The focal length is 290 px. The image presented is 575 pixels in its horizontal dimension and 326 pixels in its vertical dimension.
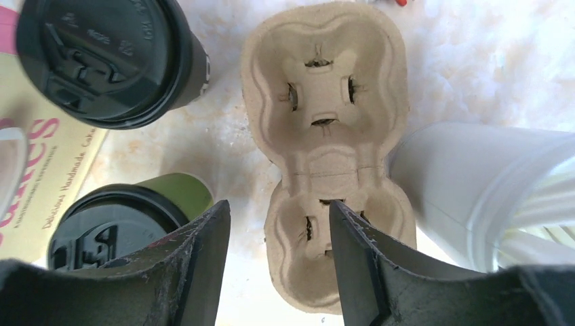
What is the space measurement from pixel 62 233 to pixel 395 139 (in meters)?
0.213

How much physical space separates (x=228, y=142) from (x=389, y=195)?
15.5 cm

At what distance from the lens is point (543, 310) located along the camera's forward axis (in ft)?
0.102

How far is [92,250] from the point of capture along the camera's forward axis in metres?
0.175

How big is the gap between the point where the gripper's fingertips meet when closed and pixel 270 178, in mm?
138

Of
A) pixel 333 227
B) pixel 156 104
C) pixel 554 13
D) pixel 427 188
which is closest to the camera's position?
pixel 333 227

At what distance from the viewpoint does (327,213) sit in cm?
24.9

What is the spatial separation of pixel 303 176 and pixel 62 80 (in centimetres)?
15.0

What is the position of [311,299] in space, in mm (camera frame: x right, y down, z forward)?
(18, 101, 220)

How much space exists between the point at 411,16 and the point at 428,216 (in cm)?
17.6

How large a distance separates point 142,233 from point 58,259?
5.3 centimetres

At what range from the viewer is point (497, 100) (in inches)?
10.64

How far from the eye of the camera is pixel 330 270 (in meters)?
0.240

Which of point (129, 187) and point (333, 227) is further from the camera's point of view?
point (129, 187)

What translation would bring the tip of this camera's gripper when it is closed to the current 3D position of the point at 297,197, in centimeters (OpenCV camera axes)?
(1.1, 0.3, 6.4)

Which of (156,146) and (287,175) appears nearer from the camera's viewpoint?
(287,175)

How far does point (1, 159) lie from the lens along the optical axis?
0.193 m

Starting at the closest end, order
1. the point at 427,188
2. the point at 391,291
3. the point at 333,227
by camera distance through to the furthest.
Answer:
the point at 391,291 → the point at 333,227 → the point at 427,188

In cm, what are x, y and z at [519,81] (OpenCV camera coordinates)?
(21.3, -7.7, 26.7)

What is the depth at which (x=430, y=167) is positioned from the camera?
0.694ft

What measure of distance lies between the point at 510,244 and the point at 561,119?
23.0 centimetres

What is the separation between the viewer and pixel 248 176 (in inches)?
11.28

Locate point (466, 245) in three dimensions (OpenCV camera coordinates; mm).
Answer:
(97, 44, 158)

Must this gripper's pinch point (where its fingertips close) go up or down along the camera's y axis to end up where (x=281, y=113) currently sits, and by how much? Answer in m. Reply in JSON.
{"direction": "up", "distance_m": 0.058}

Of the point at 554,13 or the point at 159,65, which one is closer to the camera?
the point at 159,65

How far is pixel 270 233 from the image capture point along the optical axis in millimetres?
211

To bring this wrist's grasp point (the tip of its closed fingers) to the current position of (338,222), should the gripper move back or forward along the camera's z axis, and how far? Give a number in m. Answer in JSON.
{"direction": "back", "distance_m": 0.024}
